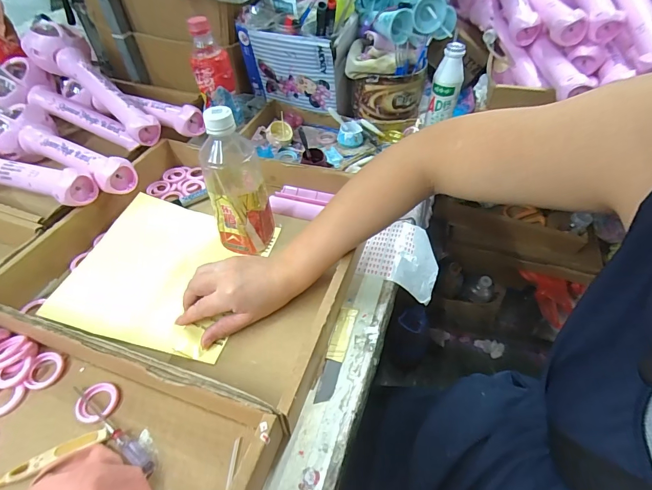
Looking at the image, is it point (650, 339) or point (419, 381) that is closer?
point (650, 339)

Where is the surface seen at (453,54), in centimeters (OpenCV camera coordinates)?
(21.2, -31.6, 60.7)

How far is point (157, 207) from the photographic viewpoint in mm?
527

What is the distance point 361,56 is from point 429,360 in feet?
2.775

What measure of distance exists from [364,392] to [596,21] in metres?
0.647

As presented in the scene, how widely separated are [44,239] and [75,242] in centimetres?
4.0

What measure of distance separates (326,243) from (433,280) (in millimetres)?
189

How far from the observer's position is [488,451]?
1.223ft

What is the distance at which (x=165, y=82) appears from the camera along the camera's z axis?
2.433ft

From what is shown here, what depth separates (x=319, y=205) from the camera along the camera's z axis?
53.5cm

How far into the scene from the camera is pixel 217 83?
22.64 inches

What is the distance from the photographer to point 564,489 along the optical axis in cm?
23.8

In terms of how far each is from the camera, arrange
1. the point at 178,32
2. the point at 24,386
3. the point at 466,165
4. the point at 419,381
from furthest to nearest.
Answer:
1. the point at 419,381
2. the point at 178,32
3. the point at 24,386
4. the point at 466,165

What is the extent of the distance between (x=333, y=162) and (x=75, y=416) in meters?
0.467

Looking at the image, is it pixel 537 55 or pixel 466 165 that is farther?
pixel 537 55

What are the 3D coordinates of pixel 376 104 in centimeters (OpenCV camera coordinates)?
(8.9, -24.7, 64.2)

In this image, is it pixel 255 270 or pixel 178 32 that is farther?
pixel 178 32

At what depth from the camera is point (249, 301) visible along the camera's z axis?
0.387m

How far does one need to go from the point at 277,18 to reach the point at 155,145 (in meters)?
0.289

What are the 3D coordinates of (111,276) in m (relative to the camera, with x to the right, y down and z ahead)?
(-0.276, 0.040, 0.468)

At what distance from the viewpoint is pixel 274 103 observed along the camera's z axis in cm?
70.3

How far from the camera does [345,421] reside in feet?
1.140

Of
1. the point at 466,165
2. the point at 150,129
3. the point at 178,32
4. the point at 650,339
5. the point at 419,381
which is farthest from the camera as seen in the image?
the point at 419,381
